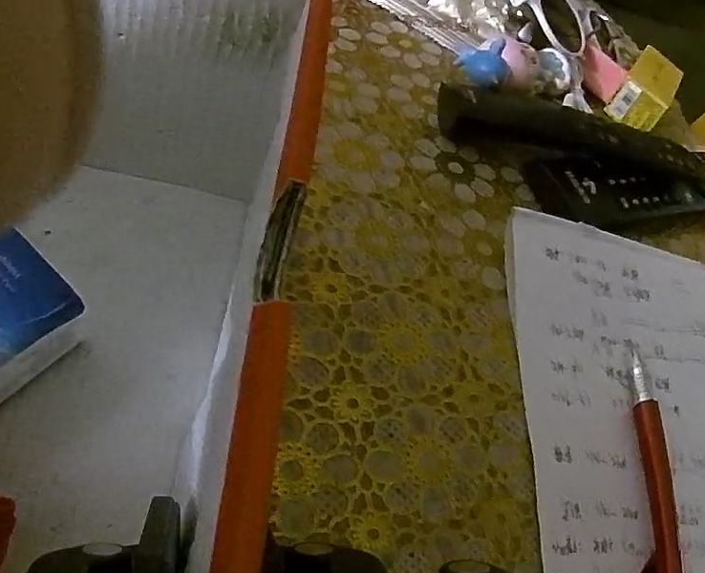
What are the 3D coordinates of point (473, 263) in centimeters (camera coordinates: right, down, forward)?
(5.2, -1.0, 30.2)

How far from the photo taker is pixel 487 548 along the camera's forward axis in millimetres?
234

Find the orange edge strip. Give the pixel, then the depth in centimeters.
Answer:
(260, 396), 10.9 centimeters

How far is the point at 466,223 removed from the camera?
0.314 metres

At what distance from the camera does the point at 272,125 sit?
241 mm

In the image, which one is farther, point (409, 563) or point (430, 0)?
point (430, 0)

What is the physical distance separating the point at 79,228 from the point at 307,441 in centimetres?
11.0

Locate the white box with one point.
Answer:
(172, 242)

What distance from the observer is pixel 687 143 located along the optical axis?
1.406 feet

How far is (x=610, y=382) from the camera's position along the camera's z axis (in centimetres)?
29.2

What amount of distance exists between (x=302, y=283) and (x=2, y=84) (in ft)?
0.606

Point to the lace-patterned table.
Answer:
[384, 319]

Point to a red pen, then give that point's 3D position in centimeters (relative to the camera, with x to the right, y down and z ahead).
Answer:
[655,472], at (12.6, 7.1, 26.6)

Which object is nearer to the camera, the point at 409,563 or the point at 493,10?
the point at 409,563

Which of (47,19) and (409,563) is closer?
(47,19)

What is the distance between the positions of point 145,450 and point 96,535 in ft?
0.102

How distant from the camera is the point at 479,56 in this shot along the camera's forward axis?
358 mm

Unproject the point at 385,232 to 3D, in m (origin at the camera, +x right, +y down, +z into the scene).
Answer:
(0.014, -0.022, 0.295)

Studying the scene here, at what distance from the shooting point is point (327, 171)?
0.999ft

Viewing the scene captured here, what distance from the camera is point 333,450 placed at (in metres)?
0.234

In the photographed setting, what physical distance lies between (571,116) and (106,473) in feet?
0.898
